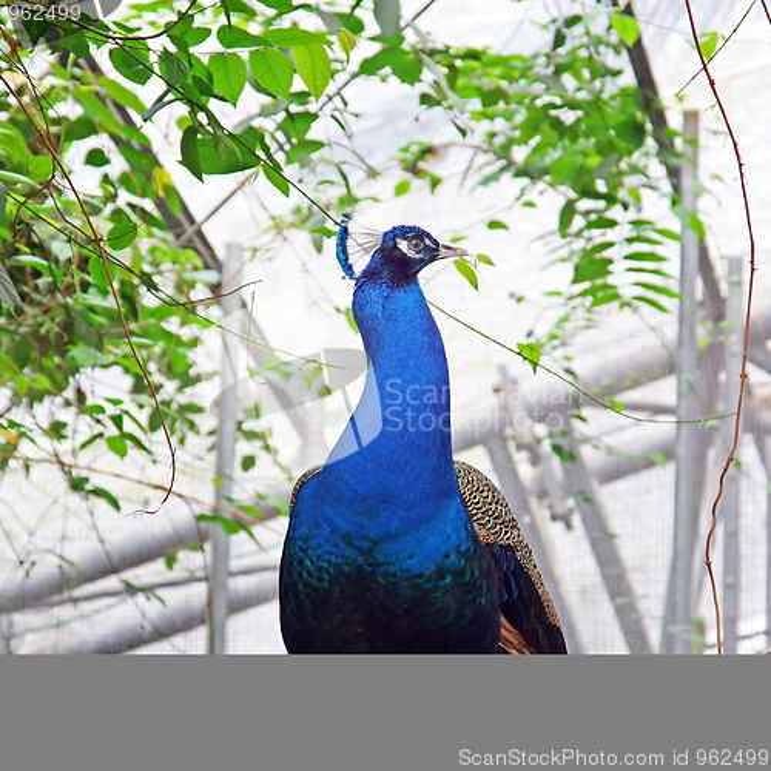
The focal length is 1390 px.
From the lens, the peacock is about 1.35 m away.
